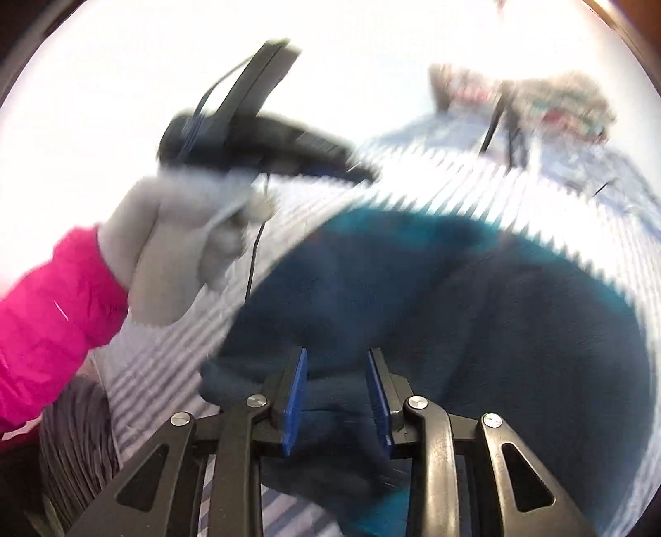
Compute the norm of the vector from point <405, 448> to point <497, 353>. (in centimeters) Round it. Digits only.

13

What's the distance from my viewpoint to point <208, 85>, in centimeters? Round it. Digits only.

31

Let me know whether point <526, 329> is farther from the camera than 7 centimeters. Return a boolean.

true

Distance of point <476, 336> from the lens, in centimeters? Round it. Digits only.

17

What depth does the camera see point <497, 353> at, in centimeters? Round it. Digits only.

15

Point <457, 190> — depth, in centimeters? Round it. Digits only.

36

